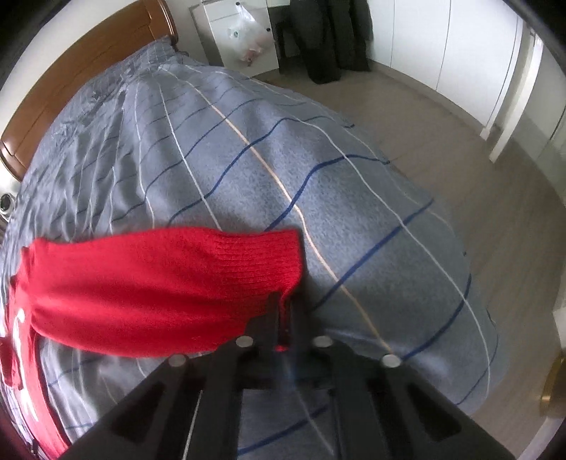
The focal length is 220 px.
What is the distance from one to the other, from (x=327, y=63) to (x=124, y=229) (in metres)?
1.53

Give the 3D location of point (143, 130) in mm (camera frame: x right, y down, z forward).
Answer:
(-177, -141, 202)

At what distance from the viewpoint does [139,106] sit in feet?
0.77

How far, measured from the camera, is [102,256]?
0.437 feet

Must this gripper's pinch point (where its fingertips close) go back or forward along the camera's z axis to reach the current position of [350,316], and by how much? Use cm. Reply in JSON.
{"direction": "back", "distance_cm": 3.5}

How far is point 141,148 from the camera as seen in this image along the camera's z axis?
18.9 cm

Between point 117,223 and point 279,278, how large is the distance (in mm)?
160

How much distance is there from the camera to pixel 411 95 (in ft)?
3.35

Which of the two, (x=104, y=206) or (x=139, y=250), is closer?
(x=139, y=250)

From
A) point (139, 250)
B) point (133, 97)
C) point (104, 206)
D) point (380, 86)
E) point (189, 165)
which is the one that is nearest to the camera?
point (139, 250)

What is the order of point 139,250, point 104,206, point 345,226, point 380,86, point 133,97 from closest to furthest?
point 345,226 → point 139,250 → point 104,206 → point 133,97 → point 380,86

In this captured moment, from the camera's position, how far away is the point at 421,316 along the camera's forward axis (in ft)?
0.28

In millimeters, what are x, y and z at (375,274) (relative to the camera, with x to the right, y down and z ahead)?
(42, 14, 95)

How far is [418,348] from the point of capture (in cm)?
8.1

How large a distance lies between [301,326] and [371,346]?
0.117ft

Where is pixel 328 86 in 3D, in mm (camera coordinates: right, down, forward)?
(278, -1017, 1123)

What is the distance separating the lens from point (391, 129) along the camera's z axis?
2.902ft

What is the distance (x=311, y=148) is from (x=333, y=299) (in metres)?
0.09

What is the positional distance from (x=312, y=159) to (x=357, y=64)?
174.7 centimetres

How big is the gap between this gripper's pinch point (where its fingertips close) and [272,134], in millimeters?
110

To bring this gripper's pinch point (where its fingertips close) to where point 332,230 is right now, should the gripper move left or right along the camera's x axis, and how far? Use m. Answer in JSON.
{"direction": "right", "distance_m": 0.022}

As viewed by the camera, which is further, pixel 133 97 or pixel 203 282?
pixel 133 97

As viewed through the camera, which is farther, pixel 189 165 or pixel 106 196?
pixel 106 196

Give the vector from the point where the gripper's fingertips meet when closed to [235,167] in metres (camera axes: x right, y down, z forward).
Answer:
(-0.034, -0.086, 0.005)

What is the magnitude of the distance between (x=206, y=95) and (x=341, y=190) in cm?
21.3

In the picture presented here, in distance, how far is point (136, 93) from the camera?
0.27m

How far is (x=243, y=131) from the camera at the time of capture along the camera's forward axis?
0.470ft
